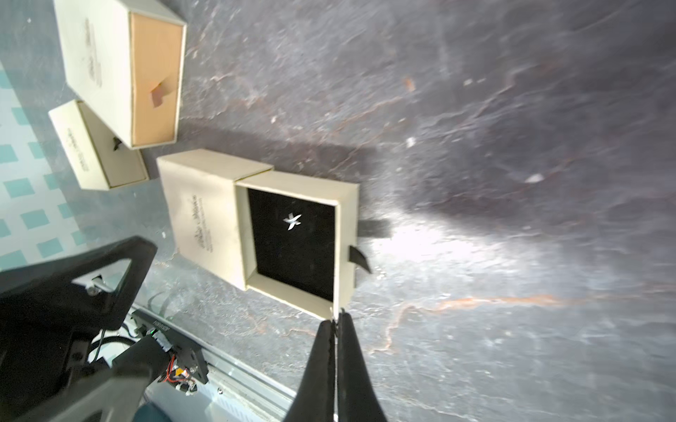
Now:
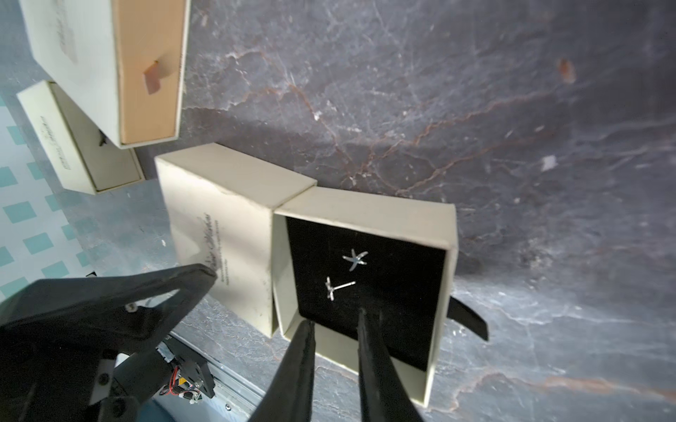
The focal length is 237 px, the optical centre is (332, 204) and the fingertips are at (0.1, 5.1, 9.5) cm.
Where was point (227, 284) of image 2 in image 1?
[211, 252]
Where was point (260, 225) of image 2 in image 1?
[228, 195]
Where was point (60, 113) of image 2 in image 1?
[84, 125]
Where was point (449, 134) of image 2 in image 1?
[354, 127]
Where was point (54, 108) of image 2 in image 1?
[80, 121]
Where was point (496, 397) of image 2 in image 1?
[413, 327]
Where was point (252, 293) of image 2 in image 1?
[226, 252]
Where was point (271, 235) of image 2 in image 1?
[235, 201]
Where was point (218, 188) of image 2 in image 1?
[199, 172]
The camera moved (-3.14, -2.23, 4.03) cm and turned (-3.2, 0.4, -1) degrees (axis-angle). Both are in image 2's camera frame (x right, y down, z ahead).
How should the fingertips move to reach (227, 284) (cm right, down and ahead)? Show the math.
Same point in image 1: (211, 252)
Lens distortion: small
With the camera's turn undone = (211, 252) rotated by (3.2, -0.4, 1) degrees = (209, 236)
Parallax in y = 236 − 284 = -48 px
Pixels from centre = 236 − 204 = 32 px
Depth = (focal length × move down − pixels from centre × move ahead) / parallax = (237 × (-2.23) − 32 × 4.03) / (-48) = (-528.51 − 128.96) / (-48) = -657.47 / (-48) = 13.7 cm
Right of the camera ≈ -6.1 cm
Down from the camera ≈ 4.3 cm
From the fingertips = (right, down, depth) − fingertips = (-6.1, 4.3, 13.7) − (0.1, 5.1, 9.5) = (-6.2, -0.8, 4.2) cm
Between the fingers? no
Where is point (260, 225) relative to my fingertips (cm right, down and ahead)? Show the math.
Same point in image 1: (228, 195)
Lens distortion: small
With the camera's turn undone = (228, 195) rotated by (3.2, -0.4, 1) degrees = (226, 180)
Parallax in y = 180 − 225 = -45 px
Pixels from centre = 180 − 204 = -24 px
Depth = (focal length × move down − pixels from centre × move ahead) / parallax = (237 × (-2.23) − (-24) × 4.03) / (-45) = (-528.51 − (-96.72)) / (-45) = -431.79 / (-45) = 9.6 cm
Right of the camera = (x − centre x) × depth / focal length = (260 − 332) × 9.6 / 237 = -2.9 cm
Down from the camera = (y − centre y) × depth / focal length = (225 − 204) × 9.6 / 237 = 0.9 cm
From the fingertips = (right, down, depth) − fingertips = (-2.9, 0.9, 9.6) − (0.1, 5.1, 9.5) = (-3.0, -4.2, 0.1) cm
Between the fingers? no
